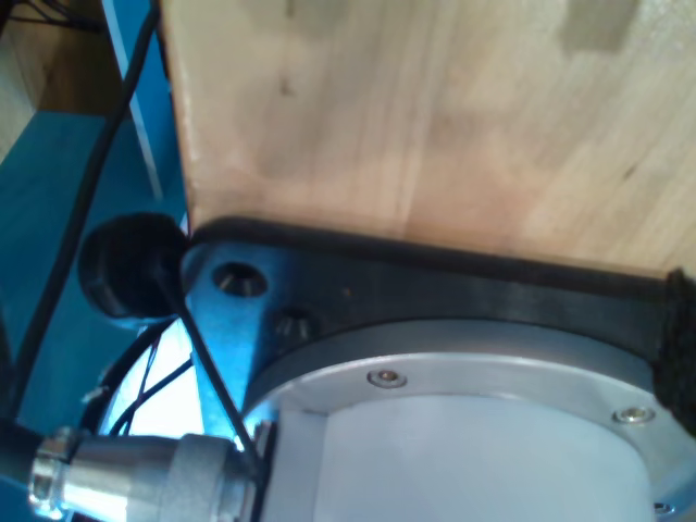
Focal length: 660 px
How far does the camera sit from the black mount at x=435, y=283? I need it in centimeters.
Depth: 12.4 centimeters.
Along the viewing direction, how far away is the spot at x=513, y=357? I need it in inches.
Maybe 4.9 inches.
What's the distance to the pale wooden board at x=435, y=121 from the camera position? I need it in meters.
About 0.102 meters.
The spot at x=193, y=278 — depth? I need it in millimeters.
Depth: 133 millimeters.
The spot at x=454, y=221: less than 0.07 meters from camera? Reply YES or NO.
NO.
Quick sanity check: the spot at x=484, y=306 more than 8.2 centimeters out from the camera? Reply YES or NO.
YES.
